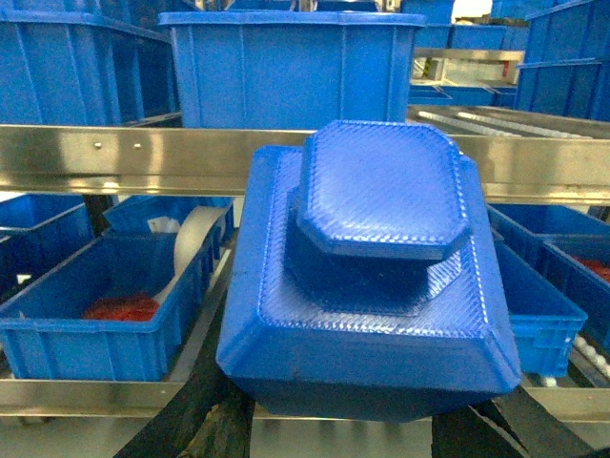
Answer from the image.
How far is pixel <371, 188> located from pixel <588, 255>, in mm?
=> 1496 millimetres
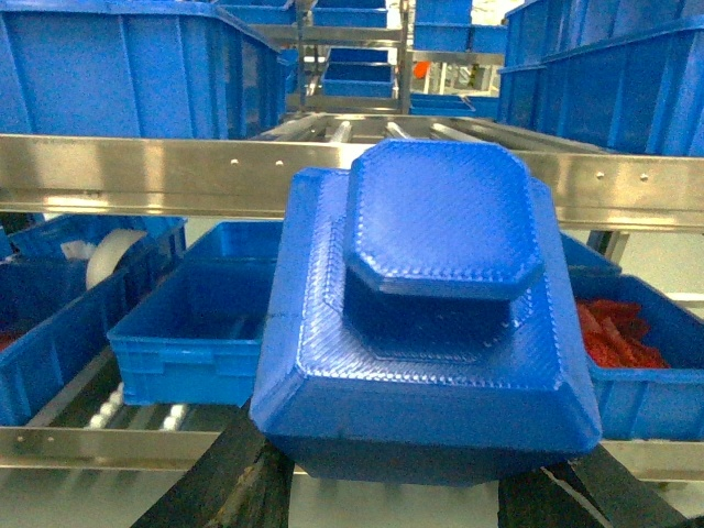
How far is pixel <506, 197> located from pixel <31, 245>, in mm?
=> 1489 millimetres
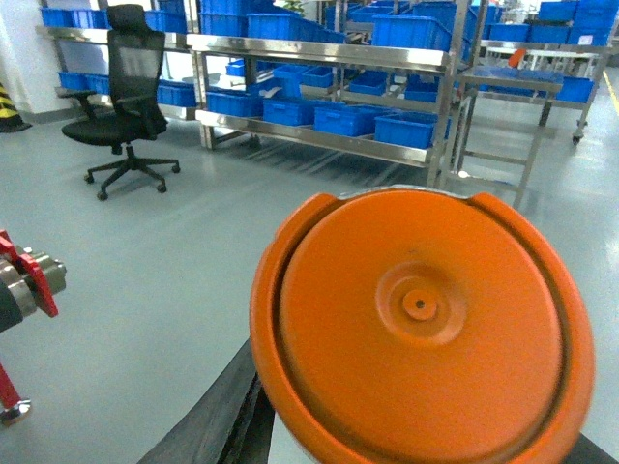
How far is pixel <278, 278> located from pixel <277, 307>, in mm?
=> 5 millimetres
